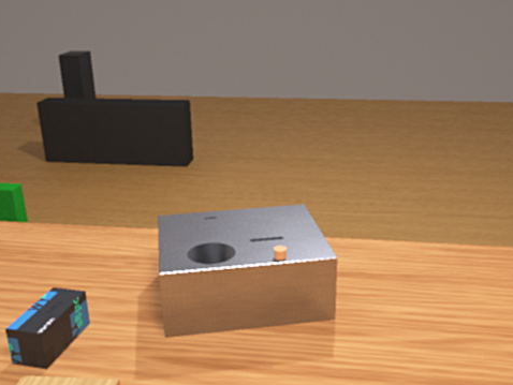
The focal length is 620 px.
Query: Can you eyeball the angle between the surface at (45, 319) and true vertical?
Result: approximately 89°
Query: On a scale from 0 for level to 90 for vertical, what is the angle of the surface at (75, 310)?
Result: approximately 89°
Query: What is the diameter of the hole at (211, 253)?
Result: approximately 4.4 cm
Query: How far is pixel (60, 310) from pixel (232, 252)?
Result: approximately 15.9 cm
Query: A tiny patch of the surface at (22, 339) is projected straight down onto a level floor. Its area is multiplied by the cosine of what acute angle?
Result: approximately 90°
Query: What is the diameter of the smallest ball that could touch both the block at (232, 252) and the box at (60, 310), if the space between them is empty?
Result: approximately 6.8 cm
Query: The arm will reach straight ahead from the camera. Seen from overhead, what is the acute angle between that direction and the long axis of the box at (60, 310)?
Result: approximately 15°
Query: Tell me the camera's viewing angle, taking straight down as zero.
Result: approximately 69°
